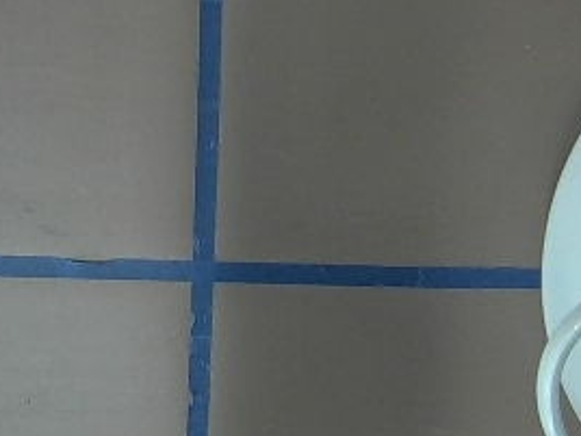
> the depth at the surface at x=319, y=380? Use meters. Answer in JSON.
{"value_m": 0.469}
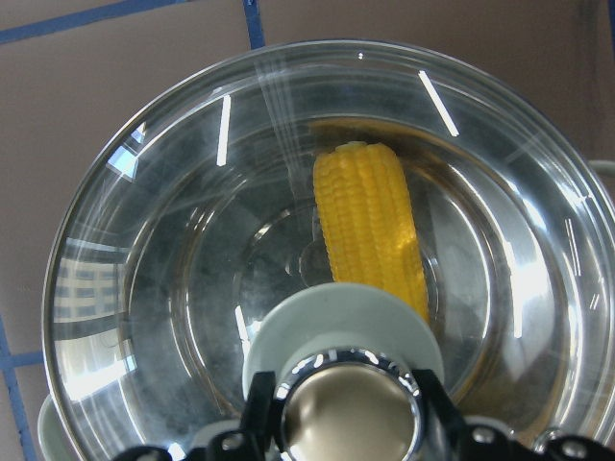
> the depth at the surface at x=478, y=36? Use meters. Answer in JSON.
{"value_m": 0.301}
